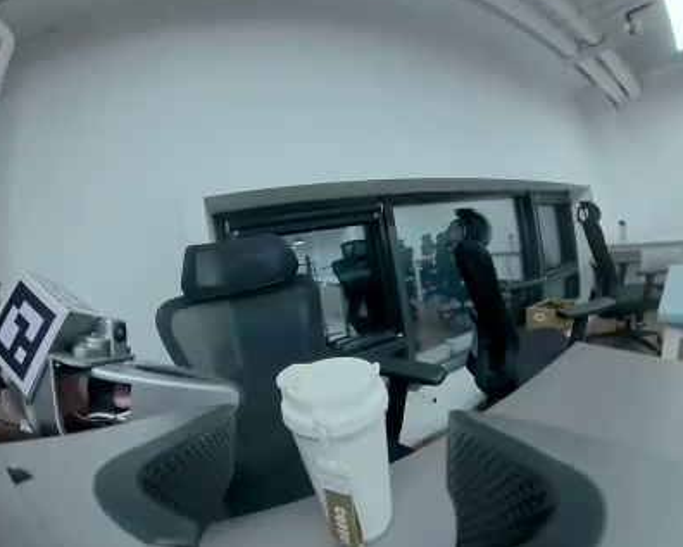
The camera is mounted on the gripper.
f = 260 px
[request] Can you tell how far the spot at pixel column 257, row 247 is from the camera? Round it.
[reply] approx. 0.8 metres
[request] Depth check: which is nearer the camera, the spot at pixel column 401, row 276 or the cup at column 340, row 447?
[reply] the cup at column 340, row 447
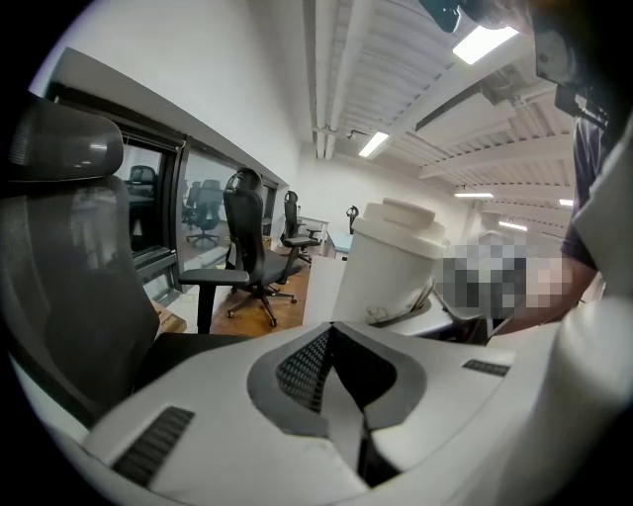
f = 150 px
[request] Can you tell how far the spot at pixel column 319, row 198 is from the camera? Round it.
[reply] approx. 3.9 metres
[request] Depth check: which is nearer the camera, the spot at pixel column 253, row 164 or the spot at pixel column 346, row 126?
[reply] the spot at pixel column 253, row 164
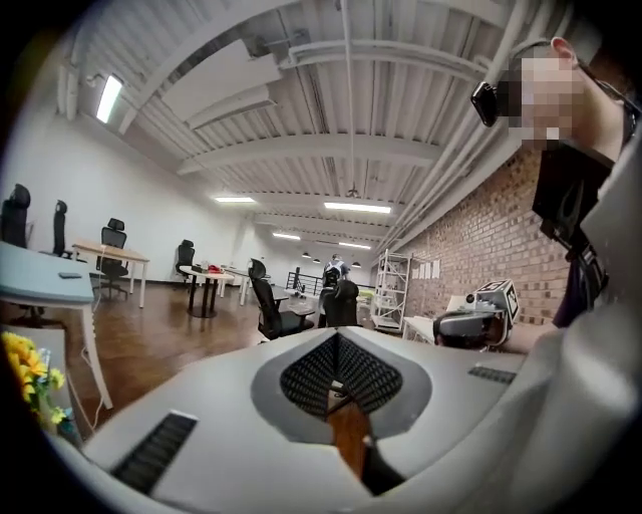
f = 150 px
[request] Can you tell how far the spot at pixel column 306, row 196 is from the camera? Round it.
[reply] approx. 3.5 metres
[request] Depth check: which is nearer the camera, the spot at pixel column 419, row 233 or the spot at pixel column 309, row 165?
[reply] the spot at pixel column 309, row 165
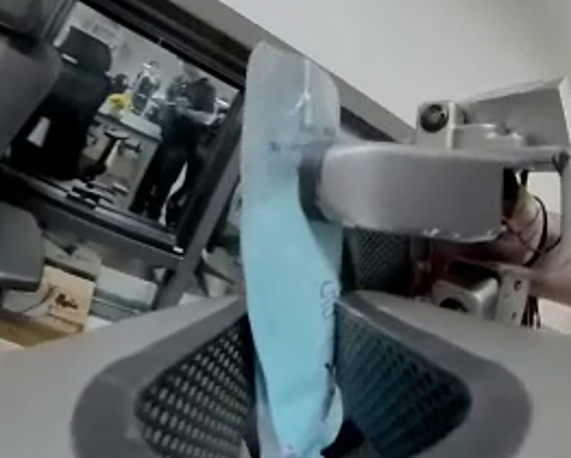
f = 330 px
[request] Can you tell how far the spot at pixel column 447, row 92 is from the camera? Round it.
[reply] approx. 1.3 metres
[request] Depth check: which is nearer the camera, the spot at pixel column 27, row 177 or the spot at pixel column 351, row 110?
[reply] the spot at pixel column 27, row 177
